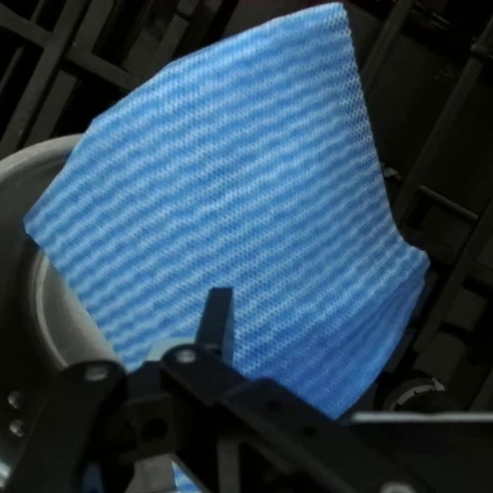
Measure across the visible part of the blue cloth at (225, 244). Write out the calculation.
True size ~ 13.6 cm
Edges: (77, 294), (384, 191)
Size in pixels = sqrt((384 - 77)**2 + (294 - 191)**2) = 324 px
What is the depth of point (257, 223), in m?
0.19
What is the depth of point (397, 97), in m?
0.31
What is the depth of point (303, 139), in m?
0.20
